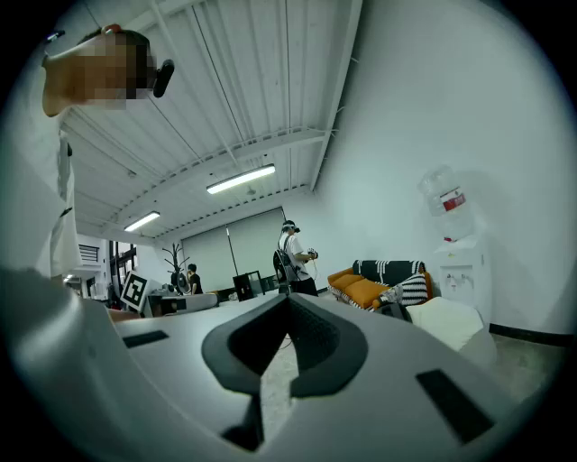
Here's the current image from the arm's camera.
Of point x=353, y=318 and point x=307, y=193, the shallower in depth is point x=353, y=318.
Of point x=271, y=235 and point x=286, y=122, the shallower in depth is point x=286, y=122.
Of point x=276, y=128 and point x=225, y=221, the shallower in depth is point x=276, y=128.
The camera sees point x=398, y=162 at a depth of 1.05 m.
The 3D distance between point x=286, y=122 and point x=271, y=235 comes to 2.87 m.
